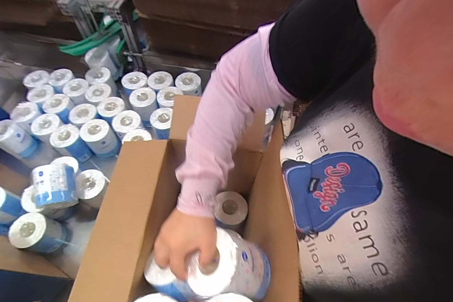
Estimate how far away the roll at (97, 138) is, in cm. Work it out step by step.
Edges: (87, 121), (115, 155)
True size: about 16.6 cm
Apparent size = sqrt((115 - 87)^2 + (155 - 121)^2) = 44 px
Focal length: about 230 px
Distance from the camera = focal length * true size / apparent size = 230 * 16.6 / 44 = 86.8 cm
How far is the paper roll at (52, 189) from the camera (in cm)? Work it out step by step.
Edges: (32, 185), (76, 185)
True size: about 12.5 cm
Apparent size = 76 - 32 = 44 px
Distance from the camera = focal length * true size / apparent size = 230 * 12.5 / 44 = 65.3 cm
